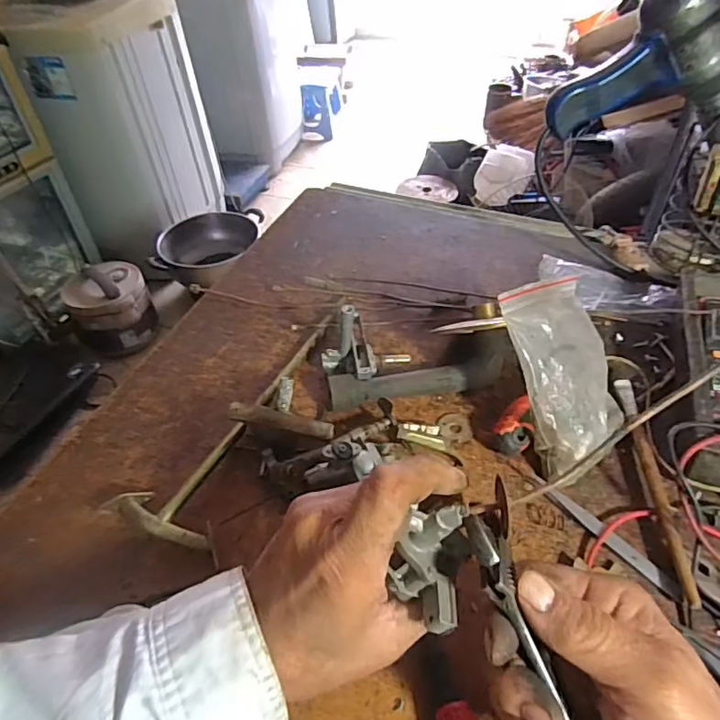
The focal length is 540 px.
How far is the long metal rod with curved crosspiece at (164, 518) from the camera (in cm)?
44.2
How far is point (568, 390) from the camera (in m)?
0.389
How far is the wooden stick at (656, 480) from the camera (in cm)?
38.7
